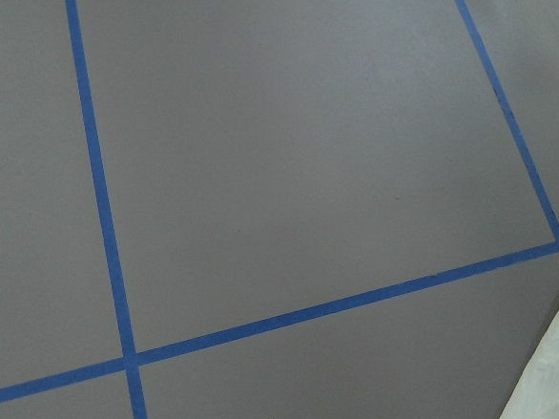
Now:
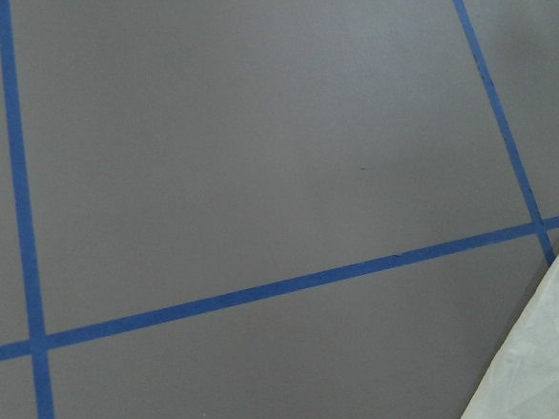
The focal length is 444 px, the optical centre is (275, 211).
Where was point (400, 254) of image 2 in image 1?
[435, 274]
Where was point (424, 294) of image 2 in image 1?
[459, 310]
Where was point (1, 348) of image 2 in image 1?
[100, 365]
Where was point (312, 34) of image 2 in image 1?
[347, 81]
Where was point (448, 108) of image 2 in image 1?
[473, 140]
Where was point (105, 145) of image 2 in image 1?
[176, 189]
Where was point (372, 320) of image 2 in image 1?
[413, 334]
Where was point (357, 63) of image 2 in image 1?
[388, 104]
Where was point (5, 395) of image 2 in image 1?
[105, 405]
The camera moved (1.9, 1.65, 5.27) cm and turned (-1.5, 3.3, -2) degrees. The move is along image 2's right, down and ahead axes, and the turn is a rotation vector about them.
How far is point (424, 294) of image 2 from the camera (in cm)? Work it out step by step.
Same point in image 1: (459, 310)
Lens distortion: small
With the camera's turn undone = (459, 310) rotated by (1.5, -3.3, 2) degrees = (426, 302)
Shift in y = 302 - 294 = 8 px, too small to triangulate
Estimated depth ≈ 35.2 cm
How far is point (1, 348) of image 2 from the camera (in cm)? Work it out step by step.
Same point in image 1: (100, 365)
Lens distortion: small
With the camera's turn undone = (100, 365) rotated by (1.5, -3.3, 2) degrees = (66, 349)
Shift in x = 66 - 1 = 65 px
Pixels from centre = 66 - 275 = -209 px
Depth = (focal length * move right - pixels from centre * move ahead) / shift = (444 * 1.9 - (-209) * 5.27) / 65 = (843.6 - (-1101.43)) / 65 = 1945.03 / 65 = 29.9 cm
